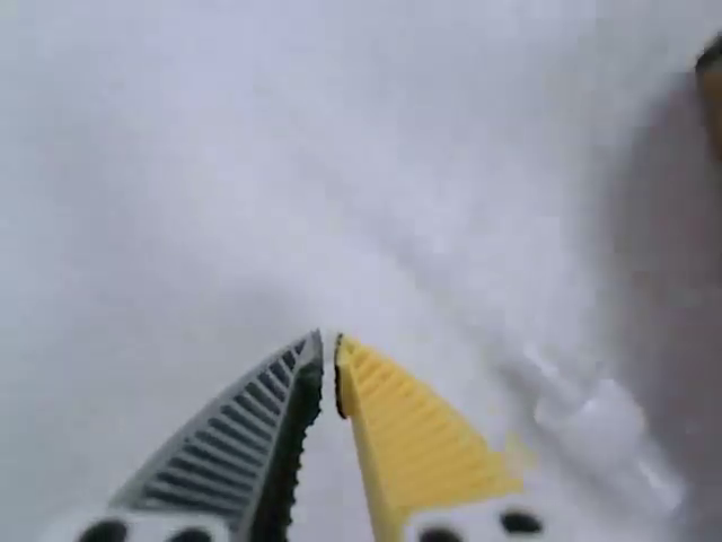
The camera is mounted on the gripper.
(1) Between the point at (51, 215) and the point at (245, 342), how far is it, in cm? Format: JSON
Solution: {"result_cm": 8.6}
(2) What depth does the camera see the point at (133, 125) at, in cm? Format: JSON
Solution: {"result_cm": 17.3}
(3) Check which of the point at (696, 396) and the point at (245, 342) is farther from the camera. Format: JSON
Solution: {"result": "point at (245, 342)"}
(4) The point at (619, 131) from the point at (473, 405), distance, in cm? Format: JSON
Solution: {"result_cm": 8.9}
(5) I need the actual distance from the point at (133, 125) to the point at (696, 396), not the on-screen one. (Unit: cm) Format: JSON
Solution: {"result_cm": 19.3}
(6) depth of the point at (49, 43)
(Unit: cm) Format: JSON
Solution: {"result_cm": 17.8}
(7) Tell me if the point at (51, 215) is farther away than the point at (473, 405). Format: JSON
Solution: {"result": true}
